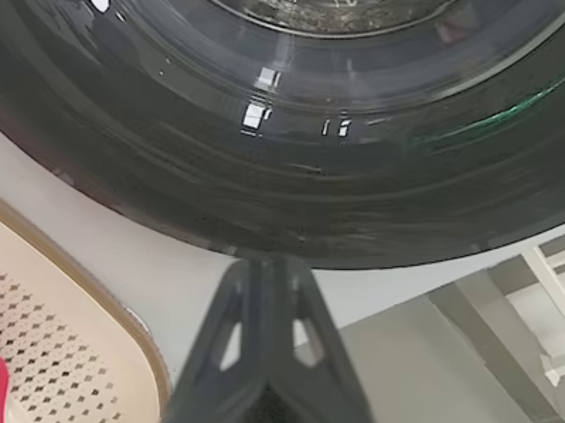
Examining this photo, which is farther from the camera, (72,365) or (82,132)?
(72,365)

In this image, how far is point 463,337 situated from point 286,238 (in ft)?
4.601

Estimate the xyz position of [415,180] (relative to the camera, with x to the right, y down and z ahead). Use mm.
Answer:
(82, -18, 417)

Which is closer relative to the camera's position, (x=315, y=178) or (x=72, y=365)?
(x=315, y=178)

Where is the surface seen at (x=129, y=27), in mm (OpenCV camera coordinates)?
(-89, -108, 405)

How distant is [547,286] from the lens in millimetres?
1839

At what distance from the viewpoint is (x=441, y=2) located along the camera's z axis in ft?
1.335

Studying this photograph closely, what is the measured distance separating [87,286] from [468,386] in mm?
1269

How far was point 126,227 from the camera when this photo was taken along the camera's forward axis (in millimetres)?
507

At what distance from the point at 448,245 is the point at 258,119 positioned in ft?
0.463

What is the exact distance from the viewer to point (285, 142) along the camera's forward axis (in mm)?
418

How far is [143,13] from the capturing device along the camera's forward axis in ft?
1.363

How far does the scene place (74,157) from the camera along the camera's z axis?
1.374 ft

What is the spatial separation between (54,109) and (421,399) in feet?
3.683

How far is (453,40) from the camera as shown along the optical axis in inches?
16.05

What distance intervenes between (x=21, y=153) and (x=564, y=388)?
1888 mm

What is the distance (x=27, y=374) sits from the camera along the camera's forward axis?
57.7cm

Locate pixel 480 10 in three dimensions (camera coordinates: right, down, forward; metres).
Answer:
(0.115, -0.115, 0.398)

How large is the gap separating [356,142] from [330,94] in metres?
0.039

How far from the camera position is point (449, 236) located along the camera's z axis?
0.428 m
